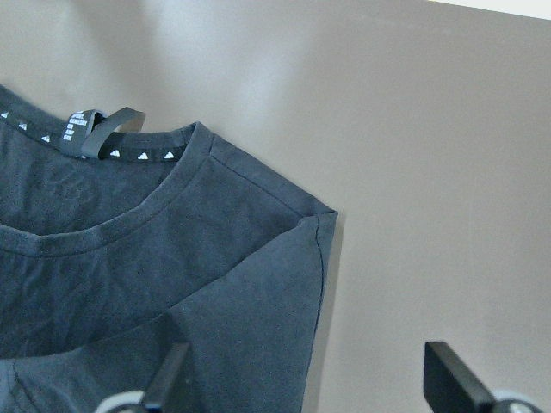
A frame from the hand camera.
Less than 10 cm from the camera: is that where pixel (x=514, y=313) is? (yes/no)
no
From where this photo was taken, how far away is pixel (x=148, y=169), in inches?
11.5
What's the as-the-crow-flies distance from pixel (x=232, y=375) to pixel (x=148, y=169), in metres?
0.155
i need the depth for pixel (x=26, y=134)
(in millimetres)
305
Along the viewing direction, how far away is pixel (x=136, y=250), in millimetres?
268
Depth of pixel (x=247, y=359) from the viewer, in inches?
9.1
